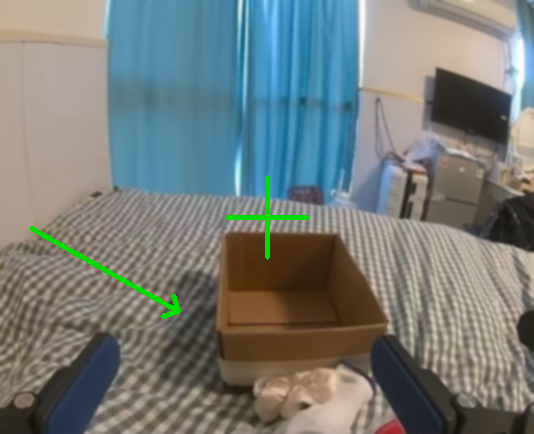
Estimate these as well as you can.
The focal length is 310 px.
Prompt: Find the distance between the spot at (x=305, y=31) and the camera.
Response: 205.0 cm.

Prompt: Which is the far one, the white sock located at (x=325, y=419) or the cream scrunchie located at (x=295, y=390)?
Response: The cream scrunchie.

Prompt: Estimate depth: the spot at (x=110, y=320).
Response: 36.8 cm.

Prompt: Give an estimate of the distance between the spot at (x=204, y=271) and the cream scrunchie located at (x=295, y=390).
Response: 28.9 cm.

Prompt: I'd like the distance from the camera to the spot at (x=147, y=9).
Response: 93.8 cm.

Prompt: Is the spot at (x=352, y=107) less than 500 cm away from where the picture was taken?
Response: Yes.

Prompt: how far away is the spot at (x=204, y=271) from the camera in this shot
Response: 50.2 cm.

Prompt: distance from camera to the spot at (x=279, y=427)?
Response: 22.4 cm.

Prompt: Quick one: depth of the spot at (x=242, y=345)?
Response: 27.5 cm.

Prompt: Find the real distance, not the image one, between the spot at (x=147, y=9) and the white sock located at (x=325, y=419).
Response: 133.6 cm.

